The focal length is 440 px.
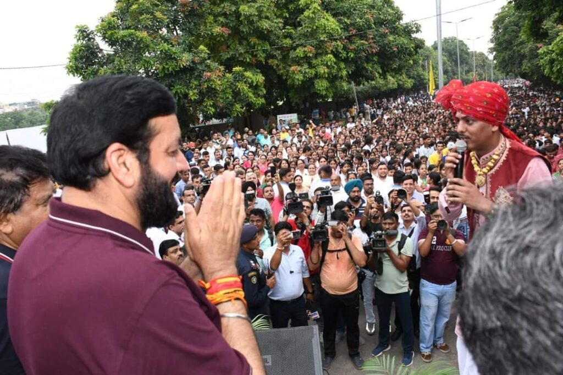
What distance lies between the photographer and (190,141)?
18891 mm

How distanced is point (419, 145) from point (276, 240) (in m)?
9.67

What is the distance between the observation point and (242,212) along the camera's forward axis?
135 cm

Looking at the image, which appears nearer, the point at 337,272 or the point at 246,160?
the point at 337,272

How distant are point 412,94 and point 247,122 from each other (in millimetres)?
35679

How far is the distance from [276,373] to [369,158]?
8.37 metres

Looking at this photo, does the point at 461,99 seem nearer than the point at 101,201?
No

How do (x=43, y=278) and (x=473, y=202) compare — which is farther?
(x=473, y=202)

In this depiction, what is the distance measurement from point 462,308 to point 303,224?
15.0 feet

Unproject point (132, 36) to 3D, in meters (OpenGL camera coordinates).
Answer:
(-5.29, 5.34, -15.43)

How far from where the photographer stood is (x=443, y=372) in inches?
85.7

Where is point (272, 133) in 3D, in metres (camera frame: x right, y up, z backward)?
(-0.33, 2.10, -17.08)

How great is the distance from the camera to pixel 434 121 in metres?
21.7

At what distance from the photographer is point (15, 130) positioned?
15.5 m

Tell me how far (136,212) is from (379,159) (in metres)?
9.22

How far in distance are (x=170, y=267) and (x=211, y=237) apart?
238 mm

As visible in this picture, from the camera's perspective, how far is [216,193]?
4.36 ft

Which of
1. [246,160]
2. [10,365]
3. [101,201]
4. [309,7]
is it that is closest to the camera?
[101,201]

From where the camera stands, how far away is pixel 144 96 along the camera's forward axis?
1.13m

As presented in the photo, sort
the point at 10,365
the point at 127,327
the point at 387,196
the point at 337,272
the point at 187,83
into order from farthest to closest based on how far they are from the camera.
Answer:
the point at 187,83
the point at 387,196
the point at 337,272
the point at 10,365
the point at 127,327

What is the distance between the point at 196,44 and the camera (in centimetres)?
1925

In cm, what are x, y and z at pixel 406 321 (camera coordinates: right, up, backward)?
(136, -146, -475)

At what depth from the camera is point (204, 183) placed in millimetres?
4656
